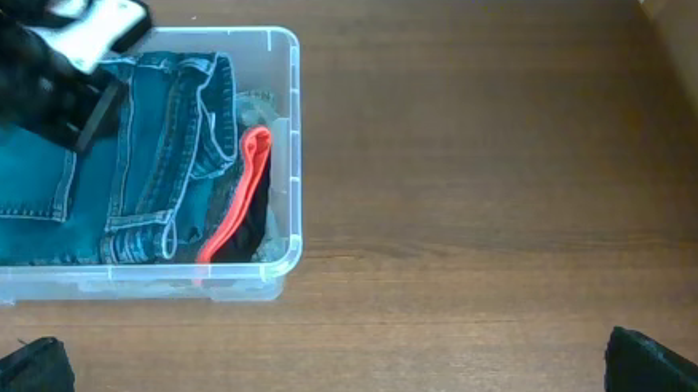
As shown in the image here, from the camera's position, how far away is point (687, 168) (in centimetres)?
67.7

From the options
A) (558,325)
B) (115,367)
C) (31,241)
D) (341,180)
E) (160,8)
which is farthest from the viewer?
(160,8)

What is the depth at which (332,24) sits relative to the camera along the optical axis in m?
0.749

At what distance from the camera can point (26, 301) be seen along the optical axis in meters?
0.515

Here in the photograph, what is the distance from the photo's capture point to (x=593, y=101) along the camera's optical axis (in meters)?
0.718

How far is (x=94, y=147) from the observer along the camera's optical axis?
48.8 cm

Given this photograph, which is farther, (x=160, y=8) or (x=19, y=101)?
(x=160, y=8)

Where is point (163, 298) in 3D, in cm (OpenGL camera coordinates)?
(-19.4, -10.7, -53.2)

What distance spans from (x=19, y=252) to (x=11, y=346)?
4.96 inches

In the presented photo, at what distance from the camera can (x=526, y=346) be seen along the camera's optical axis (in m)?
0.546

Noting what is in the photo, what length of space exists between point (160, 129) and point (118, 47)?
0.363ft

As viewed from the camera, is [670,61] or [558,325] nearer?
[558,325]

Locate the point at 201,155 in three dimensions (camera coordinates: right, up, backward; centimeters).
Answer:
(-13.9, 3.8, -47.8)

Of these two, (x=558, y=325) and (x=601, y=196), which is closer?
(x=558, y=325)

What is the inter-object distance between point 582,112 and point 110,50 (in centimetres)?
58.9

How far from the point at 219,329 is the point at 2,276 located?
0.205m

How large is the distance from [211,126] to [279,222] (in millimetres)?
114

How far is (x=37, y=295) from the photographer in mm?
478

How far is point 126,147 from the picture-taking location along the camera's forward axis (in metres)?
0.487

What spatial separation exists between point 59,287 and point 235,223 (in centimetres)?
16.3

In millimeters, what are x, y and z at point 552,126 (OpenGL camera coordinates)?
(265, 91, -690)

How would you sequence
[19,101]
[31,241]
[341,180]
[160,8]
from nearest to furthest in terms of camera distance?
1. [19,101]
2. [31,241]
3. [341,180]
4. [160,8]

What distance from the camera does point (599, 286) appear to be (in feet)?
1.926
